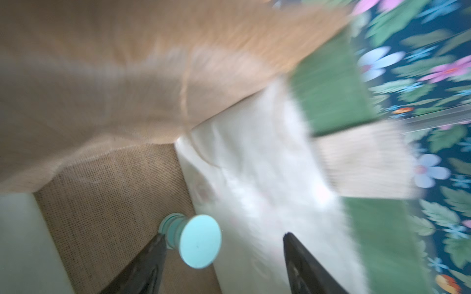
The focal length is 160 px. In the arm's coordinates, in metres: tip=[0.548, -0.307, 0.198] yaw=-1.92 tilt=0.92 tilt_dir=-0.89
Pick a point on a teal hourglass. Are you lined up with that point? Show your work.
Teal hourglass: at (196, 240)
Spot straight below the gripper: (160, 216)
Gap right in the picture ≈ 0.012 m
Gap up in the picture ≈ -0.014 m
Picture right, in the arm's axes = (cos(yaw), sin(yaw)) = (cos(-1.92), sin(-1.92)) = (-0.342, -0.940)
Picture up, in the arm's axes = (-sin(yaw), cos(yaw)) = (0.940, -0.342)
Move = gap right · picture right + gap up · picture up = 0.012 · (-0.342, -0.940) + (-0.014) · (0.940, -0.342) = (-0.017, -0.006) m
Target = tip + move = (0.548, -0.307) + (-0.017, -0.006) = (0.531, -0.313) m
Distance to move = √((-0.017)² + (-0.006)²) = 0.018 m
Lined up (within 0.02 m)? 0.018 < 0.02, so yes
